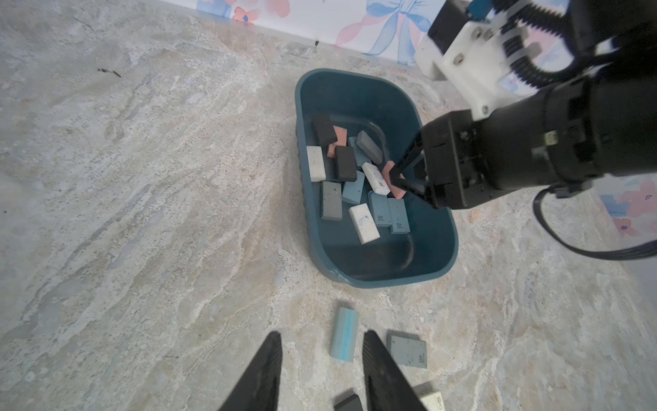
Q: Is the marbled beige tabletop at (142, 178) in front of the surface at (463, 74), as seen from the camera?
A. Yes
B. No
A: B
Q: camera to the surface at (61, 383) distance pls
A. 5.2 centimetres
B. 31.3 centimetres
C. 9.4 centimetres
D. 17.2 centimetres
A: D
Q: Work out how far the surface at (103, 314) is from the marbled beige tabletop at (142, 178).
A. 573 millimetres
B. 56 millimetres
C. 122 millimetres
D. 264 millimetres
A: C
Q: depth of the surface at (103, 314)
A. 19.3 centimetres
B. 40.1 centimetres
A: A
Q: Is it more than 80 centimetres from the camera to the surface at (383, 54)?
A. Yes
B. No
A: B
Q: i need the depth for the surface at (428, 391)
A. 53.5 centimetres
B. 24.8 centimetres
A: B
